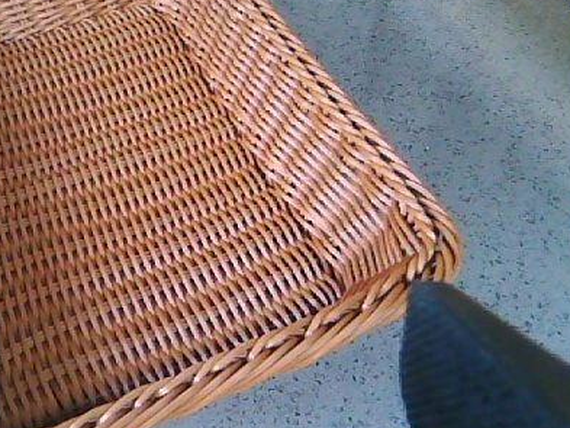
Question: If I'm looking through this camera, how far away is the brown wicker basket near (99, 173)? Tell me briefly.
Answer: 385 millimeters.

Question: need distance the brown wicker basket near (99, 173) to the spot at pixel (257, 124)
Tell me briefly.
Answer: Close to 92 millimeters.

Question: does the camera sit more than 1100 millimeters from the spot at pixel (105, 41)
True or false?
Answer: False

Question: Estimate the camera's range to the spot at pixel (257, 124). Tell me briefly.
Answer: Roughly 395 millimeters.

